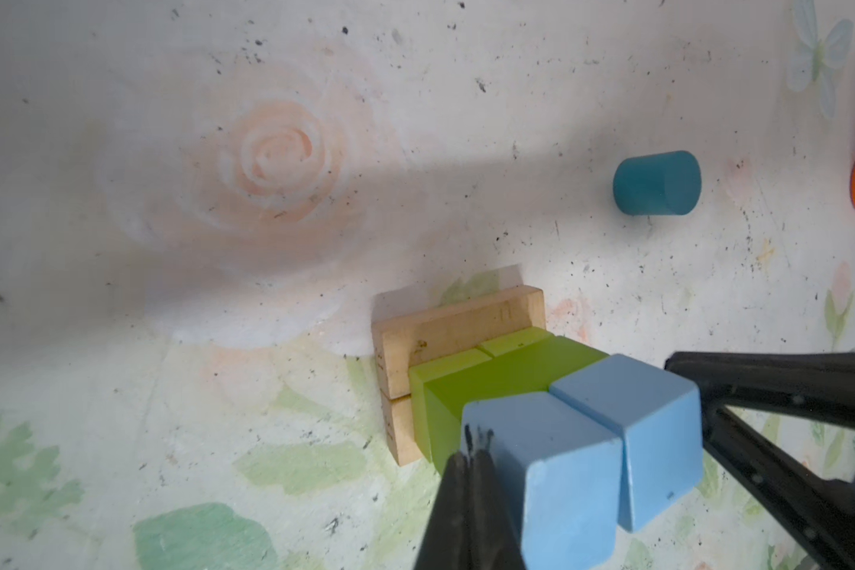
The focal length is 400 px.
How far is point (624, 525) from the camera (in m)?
0.10
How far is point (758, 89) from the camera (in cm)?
27.8
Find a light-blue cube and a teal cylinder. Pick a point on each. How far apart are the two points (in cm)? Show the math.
Light-blue cube: pixel (636, 398), depth ≈ 10.8 cm
Teal cylinder: pixel (656, 186), depth ≈ 19.4 cm
Gap across the image ≈ 8.1 cm
Depth gap = 19.4 - 10.8 = 8.6 cm
Total distance = √(gap across the image² + depth gap²) = √(8.1² + 8.6²) = 11.8 cm
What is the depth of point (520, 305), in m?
0.17
